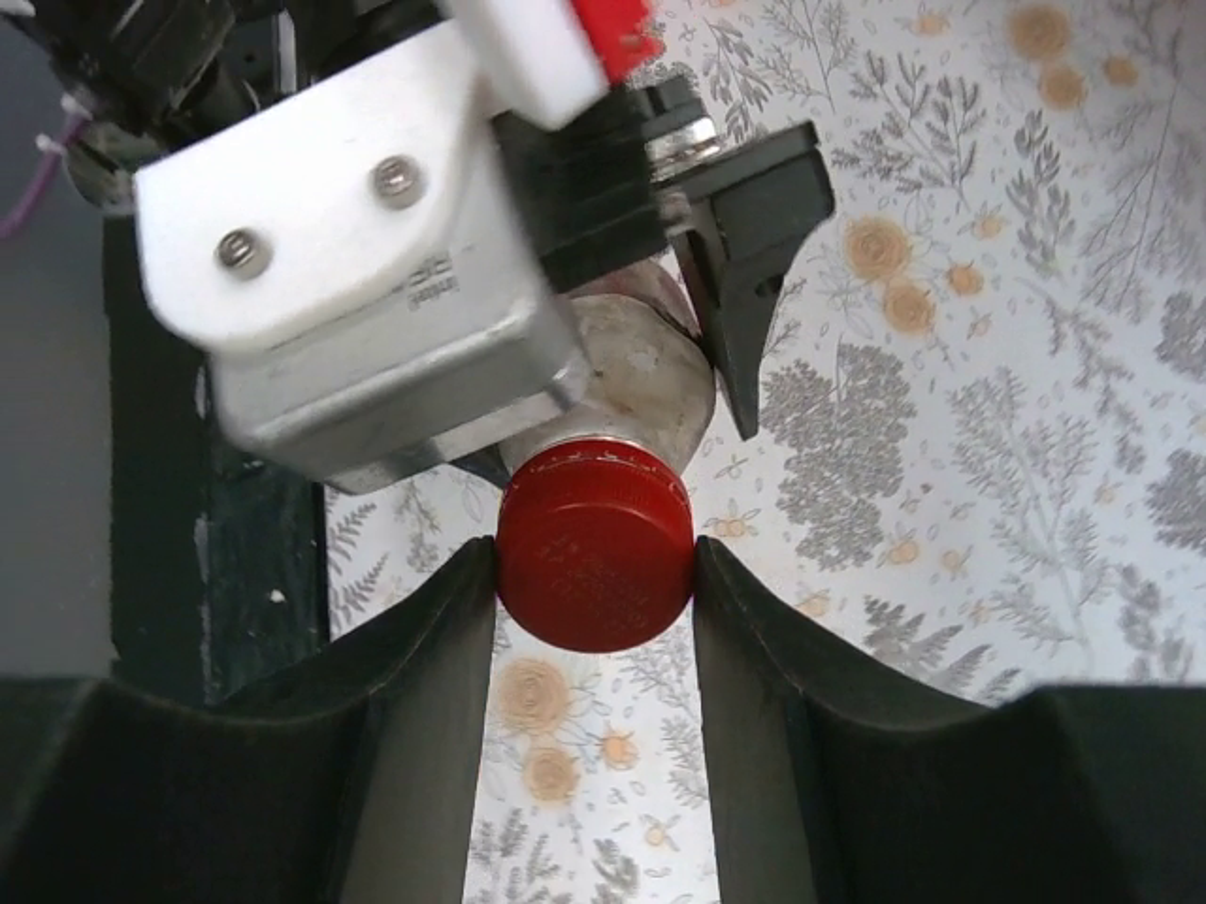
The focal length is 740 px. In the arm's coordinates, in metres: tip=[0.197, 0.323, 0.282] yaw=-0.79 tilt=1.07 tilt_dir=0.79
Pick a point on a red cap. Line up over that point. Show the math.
Red cap: pixel (596, 535)
Going straight down, the gripper lands at: (596, 555)
Error right in the image ≈ 0.000 m
Error up in the image ≈ 0.003 m
Image right, in the arm's axes = (cos(yaw), sin(yaw)) = (cos(-0.79), sin(-0.79)) = (0.704, -0.710)
Image up, in the arm's axes = (-sin(yaw), cos(yaw)) = (0.710, 0.704)
Move = error right · image right + error up · image up = 0.000 · (0.704, -0.710) + 0.003 · (0.710, 0.704) = (0.002, 0.002) m
Goal = tip + move = (0.197, 0.323) + (0.002, 0.002) = (0.199, 0.325) m
Distance to move = √(0.002² + 0.002²) = 0.003 m
Lined up already (within 0.02 m)? 0.003 < 0.02, so yes
